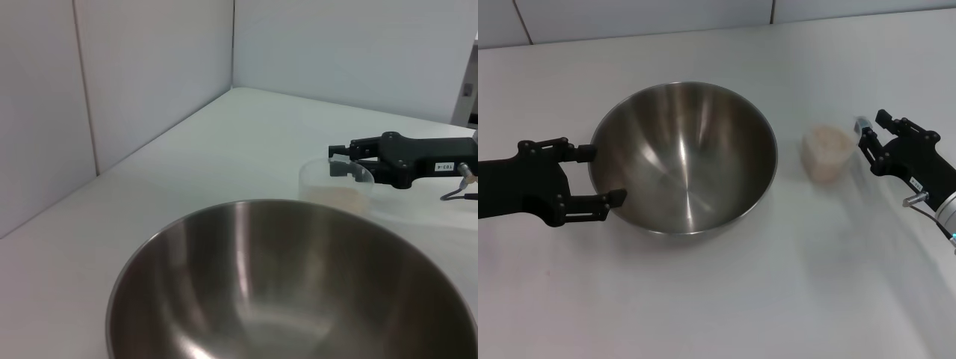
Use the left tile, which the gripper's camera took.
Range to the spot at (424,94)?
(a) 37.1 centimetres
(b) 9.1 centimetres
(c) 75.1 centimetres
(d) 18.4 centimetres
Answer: c
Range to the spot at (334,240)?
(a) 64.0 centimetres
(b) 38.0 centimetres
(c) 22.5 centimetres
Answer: b
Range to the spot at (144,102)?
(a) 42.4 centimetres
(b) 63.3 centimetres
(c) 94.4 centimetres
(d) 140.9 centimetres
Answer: b
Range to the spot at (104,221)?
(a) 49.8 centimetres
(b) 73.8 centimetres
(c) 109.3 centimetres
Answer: a
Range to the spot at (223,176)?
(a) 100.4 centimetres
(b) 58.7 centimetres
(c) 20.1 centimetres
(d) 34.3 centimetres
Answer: b
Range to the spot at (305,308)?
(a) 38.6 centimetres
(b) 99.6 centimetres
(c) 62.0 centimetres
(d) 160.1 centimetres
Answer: a
